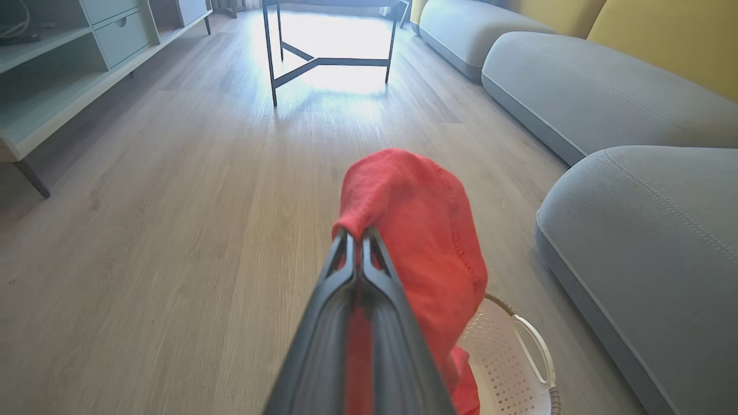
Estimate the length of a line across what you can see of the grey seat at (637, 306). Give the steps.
True size ≈ 47.2 cm
Opposite edges: (637, 146), (637, 395)
Size in the image = 395 - 146 = 249 px
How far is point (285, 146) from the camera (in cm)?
109.0
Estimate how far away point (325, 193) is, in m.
0.91
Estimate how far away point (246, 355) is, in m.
0.54
